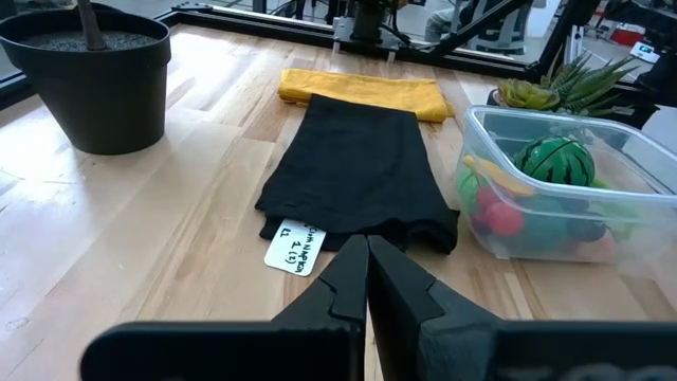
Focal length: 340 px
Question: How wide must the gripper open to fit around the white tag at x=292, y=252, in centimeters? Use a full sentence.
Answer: The physical width of the white tag at x=292, y=252 comes out to 3.6 cm.

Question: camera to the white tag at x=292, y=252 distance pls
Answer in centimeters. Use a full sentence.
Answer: The white tag at x=292, y=252 lies at roughly 25.2 cm from the camera.

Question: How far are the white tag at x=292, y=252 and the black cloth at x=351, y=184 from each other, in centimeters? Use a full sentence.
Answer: A straight line from the white tag at x=292, y=252 to the black cloth at x=351, y=184 would be 9.5 cm long.

